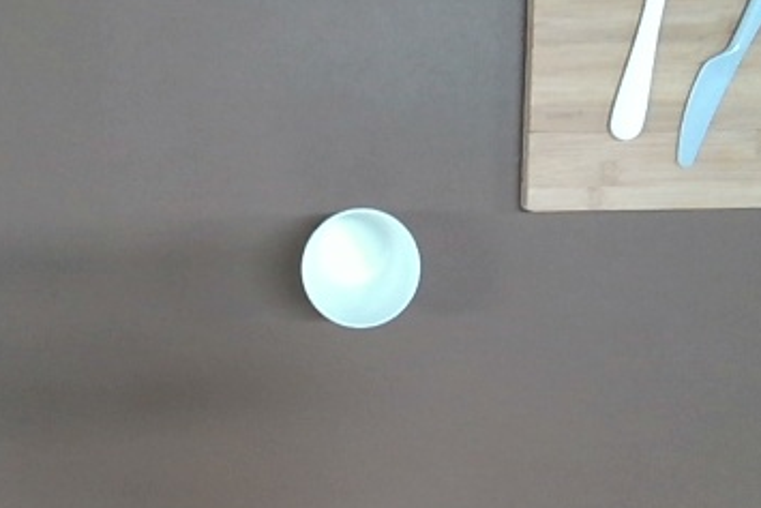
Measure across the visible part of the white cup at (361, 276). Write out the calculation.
True span ≈ 8.0 cm
Endpoints: (361, 208), (361, 326)
Span in the image = 326 - 208 = 118 px
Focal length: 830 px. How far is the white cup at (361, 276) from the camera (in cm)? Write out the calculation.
Depth = focal length × true span / span in the image = 830 × 8.0 / 118 = 56.3 cm
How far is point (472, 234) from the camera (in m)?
0.610
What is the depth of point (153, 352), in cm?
63.1
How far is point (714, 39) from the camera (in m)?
0.564
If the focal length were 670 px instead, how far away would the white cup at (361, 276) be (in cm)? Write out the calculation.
Depth = focal length × true span / span in the image = 670 × 8.0 / 118 = 45.4 cm
